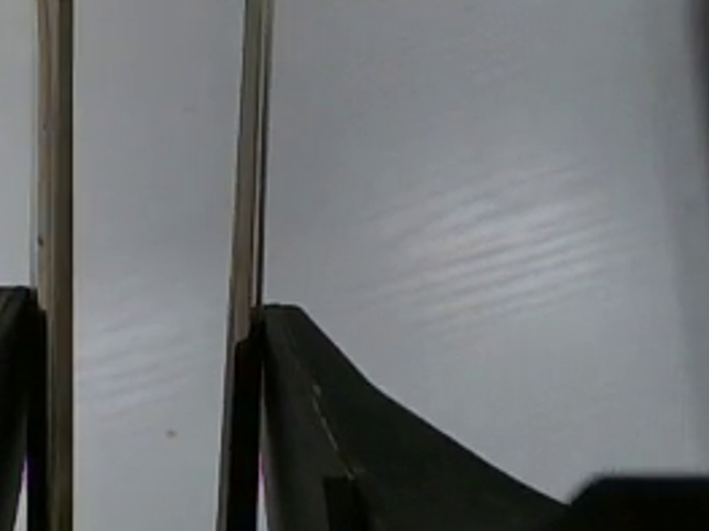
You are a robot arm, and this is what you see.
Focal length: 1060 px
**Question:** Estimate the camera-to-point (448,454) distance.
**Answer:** ~9.4 cm

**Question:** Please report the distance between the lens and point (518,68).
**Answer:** ~27.4 cm

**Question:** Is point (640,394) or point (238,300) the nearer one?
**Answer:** Point (238,300)

